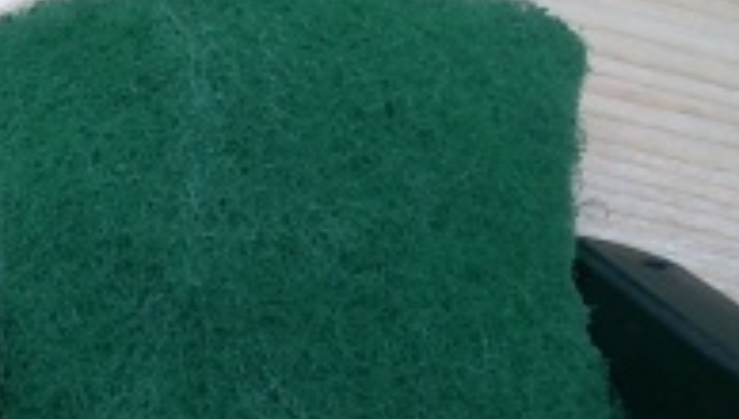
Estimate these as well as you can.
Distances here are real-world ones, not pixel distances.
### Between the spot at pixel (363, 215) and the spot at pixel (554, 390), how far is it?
24 mm

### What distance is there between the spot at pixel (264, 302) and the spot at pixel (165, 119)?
21 mm

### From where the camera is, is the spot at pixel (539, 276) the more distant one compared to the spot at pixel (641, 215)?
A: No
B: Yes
A

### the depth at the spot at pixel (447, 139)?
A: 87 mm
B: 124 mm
A

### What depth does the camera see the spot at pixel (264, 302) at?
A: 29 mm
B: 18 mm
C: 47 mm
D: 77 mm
D

